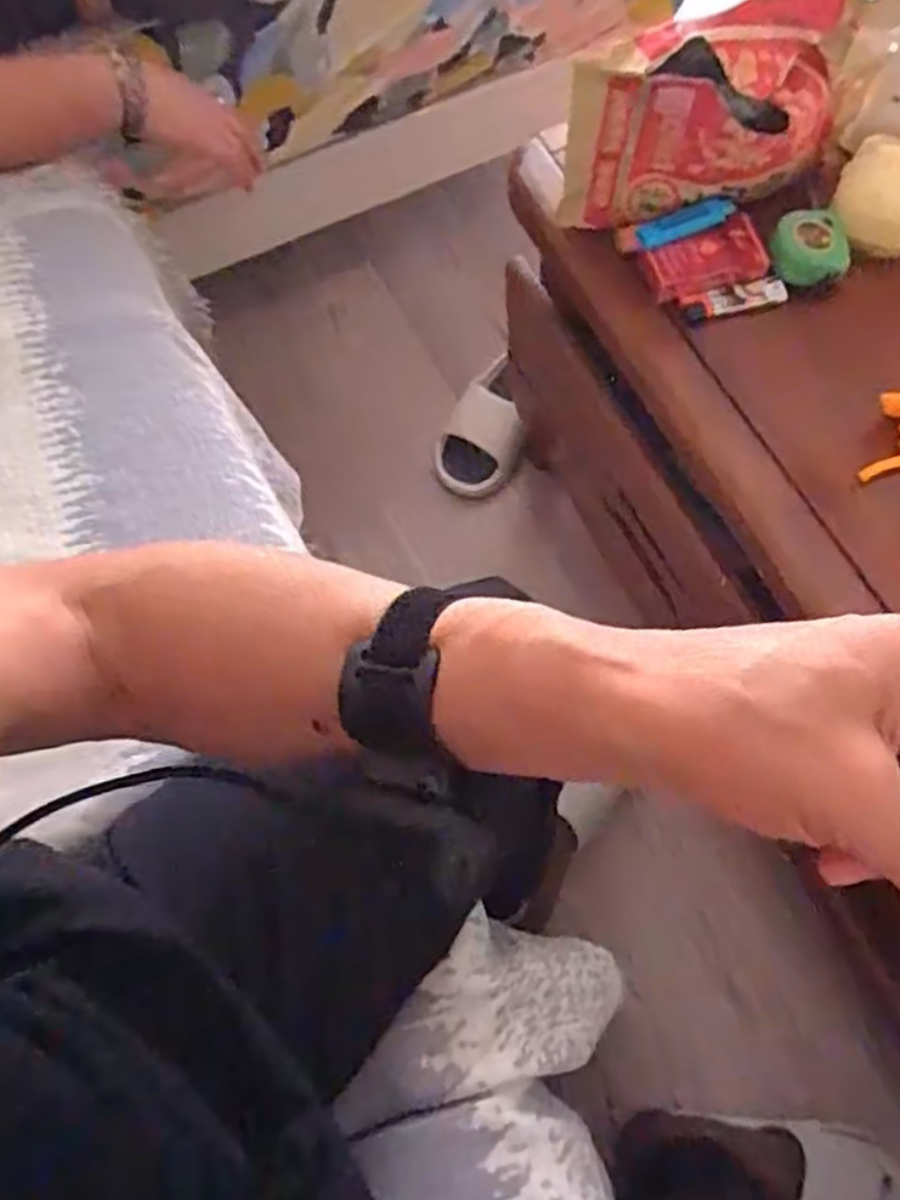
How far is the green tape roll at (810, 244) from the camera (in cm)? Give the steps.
Edges: (769, 250), (851, 251)
Physical size ≈ 6.6 cm
Apparent size = √((851 − 769)² + (251 − 250)²) = 82 px
Focal length ≈ 870 px
Distance = focal length × physical size / apparent size = 870 × 6.6 / 82 = 70.0 cm
